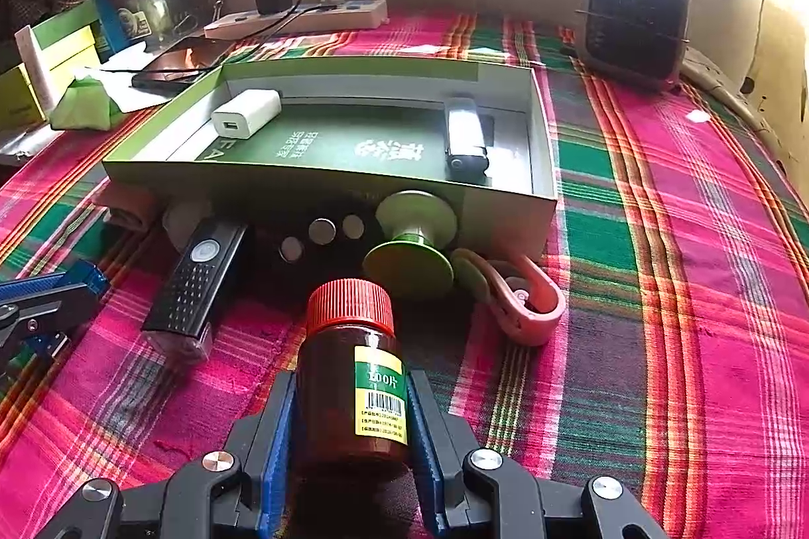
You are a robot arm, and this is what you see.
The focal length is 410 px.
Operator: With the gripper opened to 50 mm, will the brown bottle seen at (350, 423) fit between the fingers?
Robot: yes
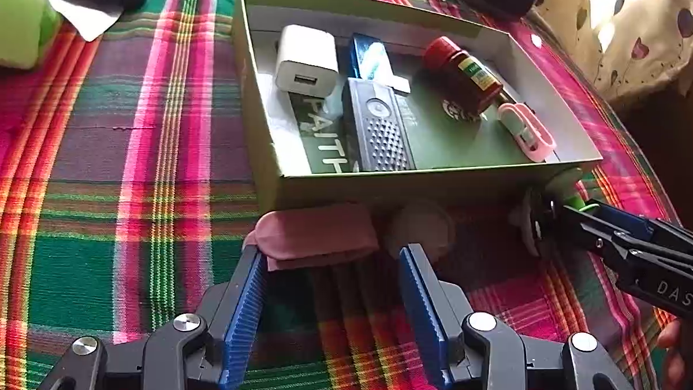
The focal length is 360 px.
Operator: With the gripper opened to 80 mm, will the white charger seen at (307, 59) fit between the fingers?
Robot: yes
